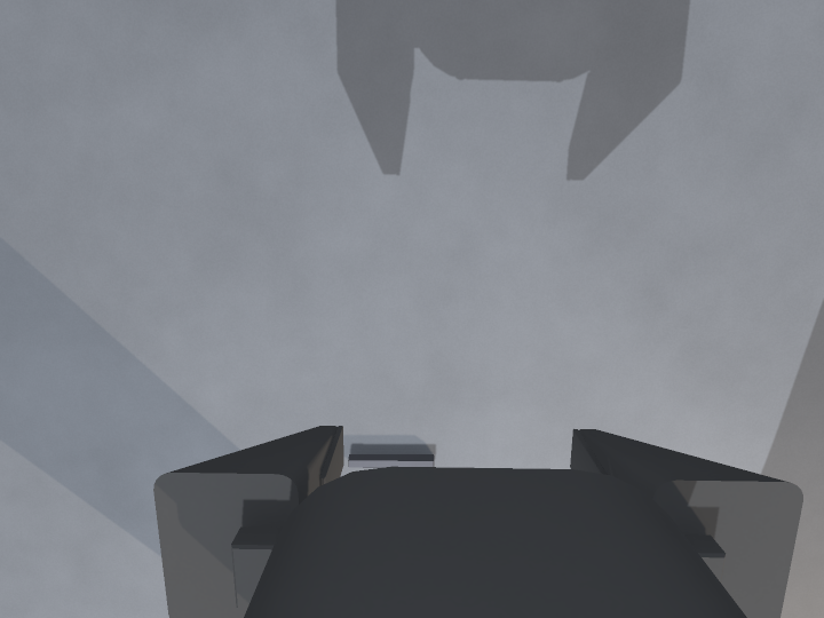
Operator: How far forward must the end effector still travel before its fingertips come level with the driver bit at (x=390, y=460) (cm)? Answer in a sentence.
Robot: Only counting the approach direction, the driver bit at (x=390, y=460) is forward of the fingertip plane by 8 cm.
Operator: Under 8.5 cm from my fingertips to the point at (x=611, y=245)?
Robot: No
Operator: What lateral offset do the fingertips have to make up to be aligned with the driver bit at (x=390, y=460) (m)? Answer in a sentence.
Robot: To be in line with the driver bit at (x=390, y=460), the fingertips should slide 0.02 m to the left.
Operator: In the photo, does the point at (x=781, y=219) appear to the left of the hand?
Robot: No
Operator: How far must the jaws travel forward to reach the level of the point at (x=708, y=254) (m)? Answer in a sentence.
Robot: Measured along the approach axis, the fingertips are short of the point at (x=708, y=254) by 0.08 m.
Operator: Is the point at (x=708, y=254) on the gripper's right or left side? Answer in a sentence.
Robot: Measured against the claw, the point at (x=708, y=254) lies right.
